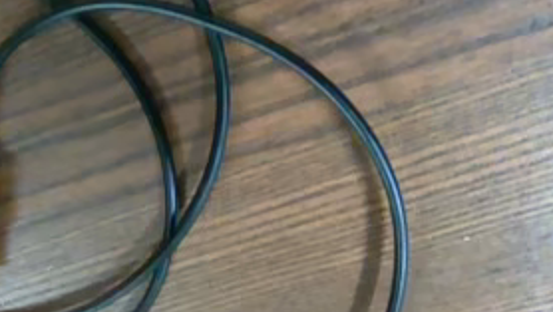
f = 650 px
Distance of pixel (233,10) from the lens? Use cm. 15.7
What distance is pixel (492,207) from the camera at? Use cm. 16.8
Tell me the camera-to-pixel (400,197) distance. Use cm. 16.0
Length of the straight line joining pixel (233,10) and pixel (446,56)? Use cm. 5.2
